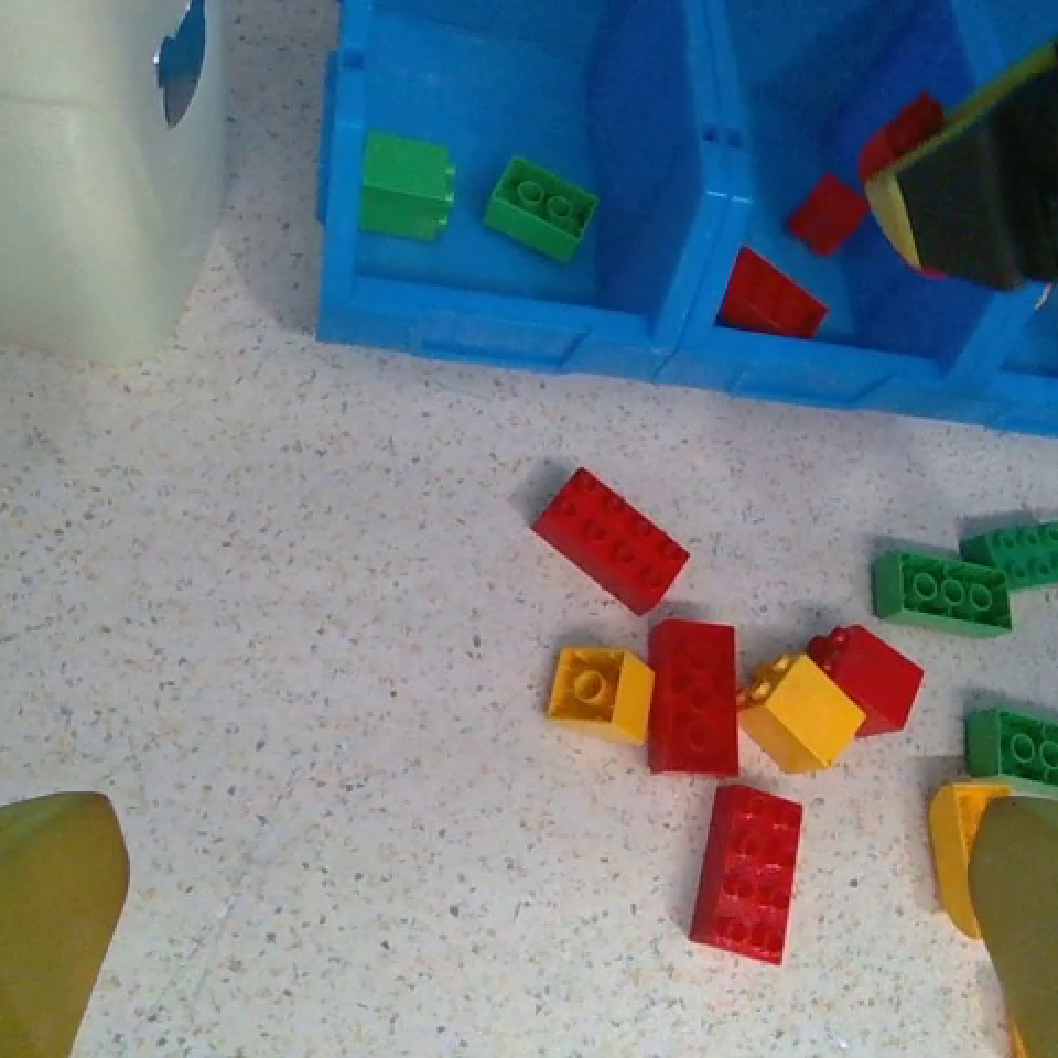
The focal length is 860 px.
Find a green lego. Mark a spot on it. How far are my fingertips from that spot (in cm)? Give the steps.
Where the fingertips would meet: pixel (542, 842), depth ≈ 9.3 cm
Green lego: pixel (538, 208), depth ≈ 42.6 cm
Forward = object depth − fingertip depth = 42.6 − 9.3 = 33.3 cm
Right of the fingertips ≈ 0.3 cm
Down from the fingertips ≈ -19.3 cm
Total distance = √(forward² + right² + down²) = √(33.3² + 0.3² + (-19.3)²) = 38.5 cm
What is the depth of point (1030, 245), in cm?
27.7
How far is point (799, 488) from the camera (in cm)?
43.6
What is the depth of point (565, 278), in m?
0.43
